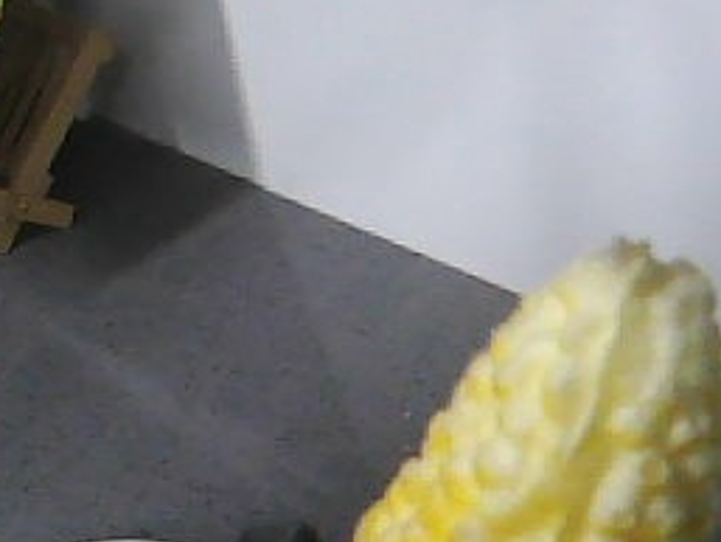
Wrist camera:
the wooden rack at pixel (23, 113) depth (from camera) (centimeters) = 104.1
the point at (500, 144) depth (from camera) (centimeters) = 79.0
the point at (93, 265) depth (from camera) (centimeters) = 97.0
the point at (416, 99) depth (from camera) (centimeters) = 82.7
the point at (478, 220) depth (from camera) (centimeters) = 84.4
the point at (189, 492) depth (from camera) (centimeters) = 75.5
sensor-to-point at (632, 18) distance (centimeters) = 66.5
